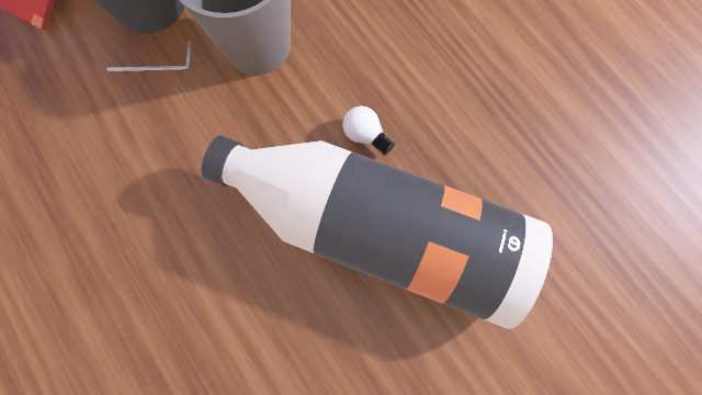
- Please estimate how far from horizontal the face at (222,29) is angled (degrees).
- 82°
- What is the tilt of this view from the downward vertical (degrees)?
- 14°
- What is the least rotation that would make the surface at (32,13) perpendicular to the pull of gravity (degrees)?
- 27°
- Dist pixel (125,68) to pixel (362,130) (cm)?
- 18.7 cm
